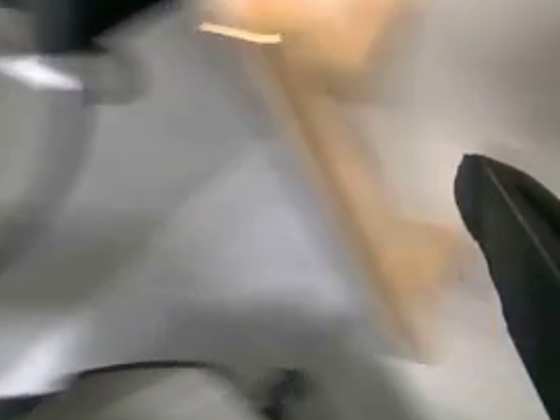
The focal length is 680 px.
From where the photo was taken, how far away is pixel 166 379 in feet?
2.65

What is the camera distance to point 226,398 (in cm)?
79.4

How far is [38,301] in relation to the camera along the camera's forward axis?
102.2cm

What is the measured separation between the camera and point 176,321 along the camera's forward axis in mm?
980

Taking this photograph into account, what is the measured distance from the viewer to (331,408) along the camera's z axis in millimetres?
795
